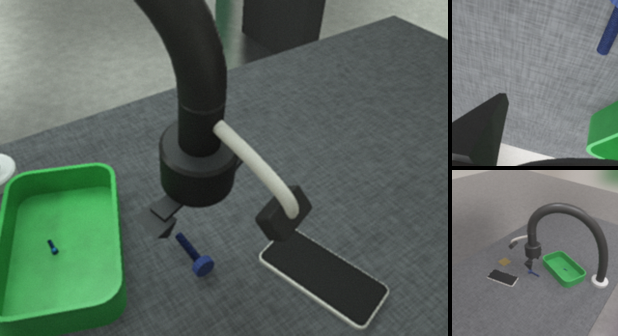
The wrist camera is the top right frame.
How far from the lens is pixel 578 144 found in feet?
1.344

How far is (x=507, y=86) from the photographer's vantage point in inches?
12.53

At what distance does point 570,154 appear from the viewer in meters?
0.461

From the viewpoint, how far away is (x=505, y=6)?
0.213 m
